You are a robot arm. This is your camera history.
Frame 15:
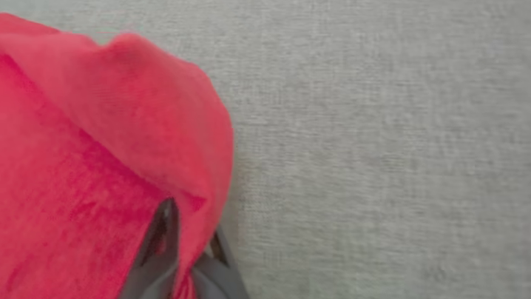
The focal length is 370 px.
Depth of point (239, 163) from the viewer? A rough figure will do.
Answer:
5 inches
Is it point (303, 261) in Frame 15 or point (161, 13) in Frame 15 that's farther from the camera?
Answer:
Point (161, 13) in Frame 15
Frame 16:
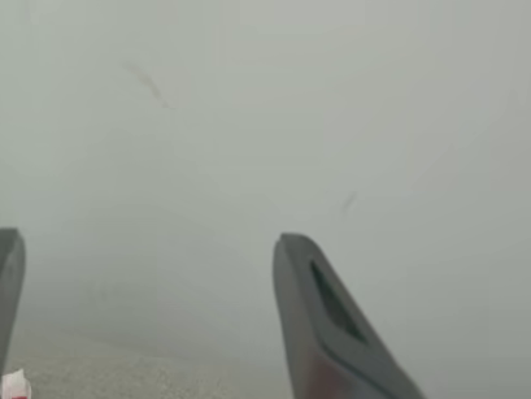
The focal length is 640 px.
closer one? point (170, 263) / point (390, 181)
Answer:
Point (390, 181)
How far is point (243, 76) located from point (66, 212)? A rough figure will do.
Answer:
9 inches
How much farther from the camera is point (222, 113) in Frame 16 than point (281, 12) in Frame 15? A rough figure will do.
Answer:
12 inches
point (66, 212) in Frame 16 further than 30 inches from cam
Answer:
Nope
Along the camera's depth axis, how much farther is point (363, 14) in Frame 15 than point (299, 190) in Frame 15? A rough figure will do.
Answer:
2 inches
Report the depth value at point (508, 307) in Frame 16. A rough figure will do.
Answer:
20 inches
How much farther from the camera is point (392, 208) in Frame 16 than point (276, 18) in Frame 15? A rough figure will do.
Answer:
12 inches
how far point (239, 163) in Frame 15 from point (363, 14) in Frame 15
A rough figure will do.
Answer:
4 inches
